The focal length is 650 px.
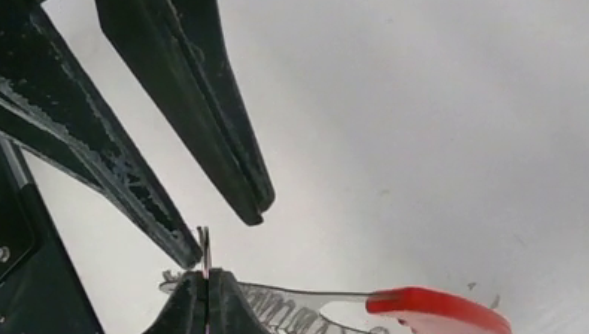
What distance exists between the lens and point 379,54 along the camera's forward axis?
17.71 inches

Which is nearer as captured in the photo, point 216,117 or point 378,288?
point 216,117

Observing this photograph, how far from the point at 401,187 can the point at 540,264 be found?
9.1 cm

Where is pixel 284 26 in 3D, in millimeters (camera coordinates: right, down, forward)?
(-9, -105, 490)

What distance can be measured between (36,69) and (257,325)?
6.0 centimetres

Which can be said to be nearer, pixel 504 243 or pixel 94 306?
pixel 504 243

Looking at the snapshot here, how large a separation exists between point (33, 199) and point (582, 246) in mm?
429

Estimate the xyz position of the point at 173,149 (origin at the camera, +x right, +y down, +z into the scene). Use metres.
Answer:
(-0.096, -0.013, 0.500)

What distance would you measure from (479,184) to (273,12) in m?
0.20

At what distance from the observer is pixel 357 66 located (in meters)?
0.45

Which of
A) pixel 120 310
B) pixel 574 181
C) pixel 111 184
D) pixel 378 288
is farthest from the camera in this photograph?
pixel 120 310

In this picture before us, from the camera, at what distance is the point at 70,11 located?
597 millimetres

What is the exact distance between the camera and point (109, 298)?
1.582 ft

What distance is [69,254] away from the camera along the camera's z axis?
1.686 ft

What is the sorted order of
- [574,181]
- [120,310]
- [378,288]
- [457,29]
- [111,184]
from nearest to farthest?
[111,184] → [574,181] → [378,288] → [457,29] → [120,310]

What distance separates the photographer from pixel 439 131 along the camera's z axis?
0.42 meters

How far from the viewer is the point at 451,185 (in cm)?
40.2

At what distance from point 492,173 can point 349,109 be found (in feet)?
0.34

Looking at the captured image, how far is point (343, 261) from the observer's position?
415 millimetres

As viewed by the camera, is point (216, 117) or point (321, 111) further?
point (321, 111)

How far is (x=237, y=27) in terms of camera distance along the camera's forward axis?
1.667 feet

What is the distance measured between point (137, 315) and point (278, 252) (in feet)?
0.40

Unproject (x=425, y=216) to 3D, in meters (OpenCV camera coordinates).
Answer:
(0.078, 0.031, 0.402)
